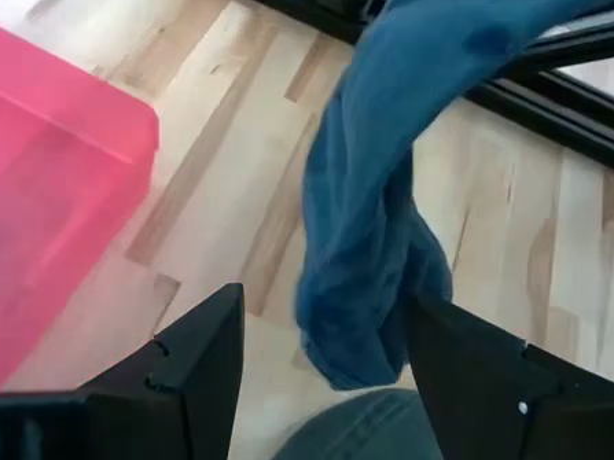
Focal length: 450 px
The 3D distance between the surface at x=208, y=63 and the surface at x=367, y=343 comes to 32.1 cm.
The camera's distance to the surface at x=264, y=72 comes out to 38.6 cm.
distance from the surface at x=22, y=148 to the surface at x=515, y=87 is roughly 42.8 cm
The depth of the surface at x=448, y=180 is 38.7 cm.
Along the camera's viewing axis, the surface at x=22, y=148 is 30.2 cm out.
